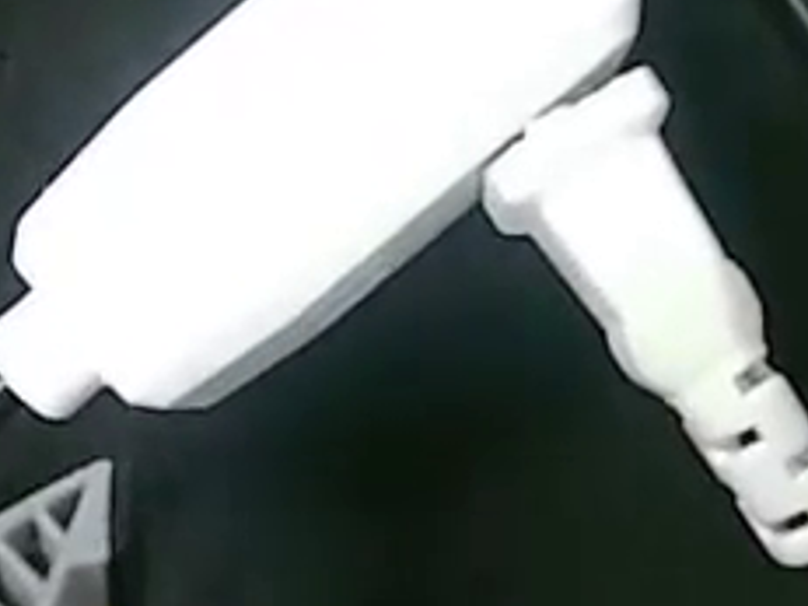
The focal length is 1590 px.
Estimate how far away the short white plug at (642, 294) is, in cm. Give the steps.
Real size ~ 3.8 cm
Edges: (555, 110), (759, 540)
Size in the image = sqrt((759 - 555)**2 + (540 - 110)**2) = 476 px
Depth = focal length * real size / size in the image = 1590 * 3.8 / 476 = 12.7 cm
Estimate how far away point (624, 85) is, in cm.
11.6
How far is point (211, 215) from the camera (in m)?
0.117
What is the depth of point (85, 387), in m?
0.123
